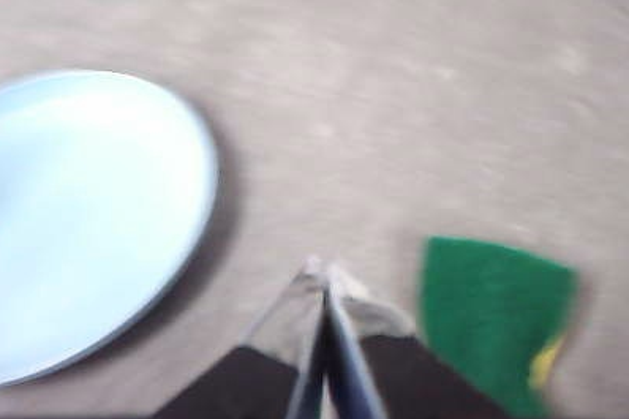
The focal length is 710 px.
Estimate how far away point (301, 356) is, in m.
0.094
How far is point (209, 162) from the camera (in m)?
0.389
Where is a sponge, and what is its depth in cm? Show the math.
Position in the image: (495, 302)
Opposite edges: (421, 311), (560, 342)
Span in pixels = √((560 − 421)² + (342 − 311)²) = 142 px
True span ≈ 6.0 cm
Depth = focal length × true span ÷ span in pixels = 710 × 6.0 ÷ 142 = 30.0 cm
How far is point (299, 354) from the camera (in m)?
0.095
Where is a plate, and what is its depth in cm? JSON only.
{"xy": [46, 212], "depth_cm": 40.3}
